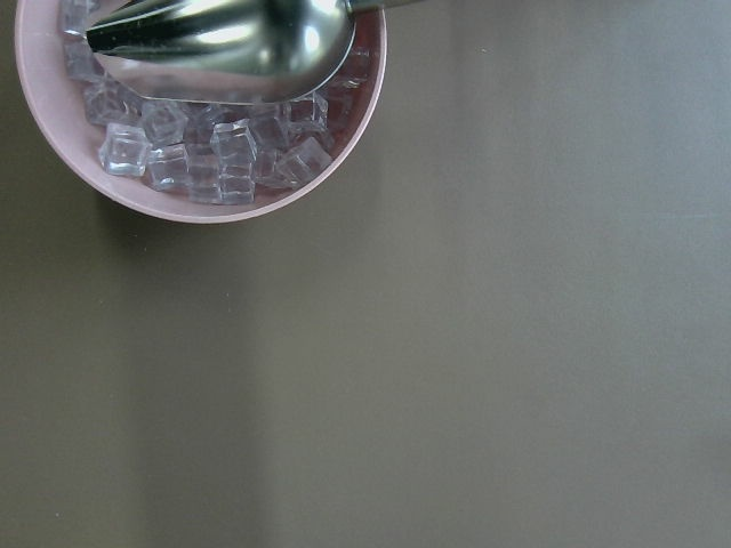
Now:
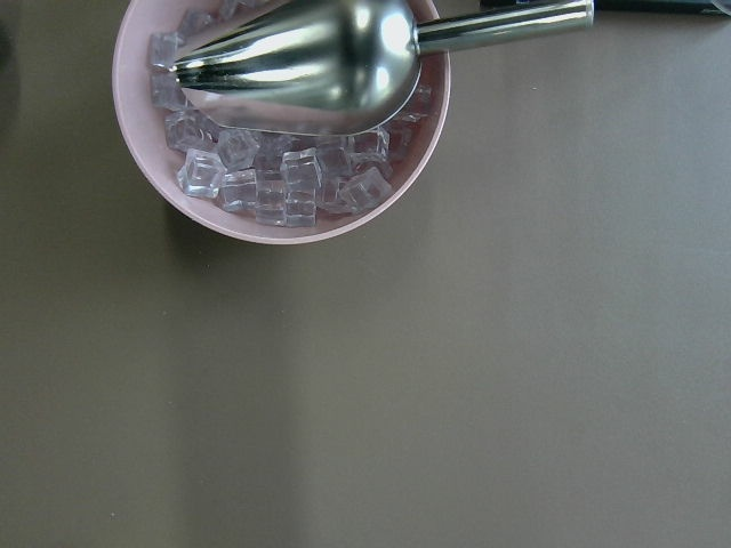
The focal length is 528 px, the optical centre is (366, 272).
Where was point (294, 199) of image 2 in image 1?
[229, 174]
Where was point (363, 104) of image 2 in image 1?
[294, 68]
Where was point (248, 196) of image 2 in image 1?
[178, 173]
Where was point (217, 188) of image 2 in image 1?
[144, 166]
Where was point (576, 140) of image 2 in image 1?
[528, 105]
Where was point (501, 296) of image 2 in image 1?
[456, 270]
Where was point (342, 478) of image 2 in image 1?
[298, 465]
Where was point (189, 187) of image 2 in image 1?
[110, 165]
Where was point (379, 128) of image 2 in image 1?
[315, 94]
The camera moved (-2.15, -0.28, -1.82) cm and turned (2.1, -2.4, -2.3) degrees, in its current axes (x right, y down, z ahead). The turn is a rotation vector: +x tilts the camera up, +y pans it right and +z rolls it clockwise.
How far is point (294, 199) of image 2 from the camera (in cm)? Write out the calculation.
Match in image 1: (229, 174)
Lens distortion: small
With the camera's turn undone = (229, 174) rotated by (-2.1, 2.4, 2.3) degrees = (257, 190)
Shift in x = 257 − 294 = -37 px
Pixels from centre = 257 − 366 = -109 px
Depth = (focal length × move right − pixels from centre × move ahead) / shift = (528 × (-2.15) − (-109) × (-1.82)) / (-37) = (-1135.2 − 198.38) / (-37) = -1333.58 / (-37) = 36.0 cm
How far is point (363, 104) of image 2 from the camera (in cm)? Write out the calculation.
Match in image 1: (294, 68)
Lens distortion: small
With the camera's turn undone = (294, 68) rotated by (-2.1, 2.4, 2.3) degrees = (325, 89)
Shift in x = 325 − 363 = -38 px
Pixels from centre = 325 − 366 = -41 px
Depth = (focal length × move right − pixels from centre × move ahead) / shift = (528 × (-2.15) − (-41) × (-1.82)) / (-38) = (-1135.2 − 74.62) / (-38) = -1209.82 / (-38) = 31.8 cm
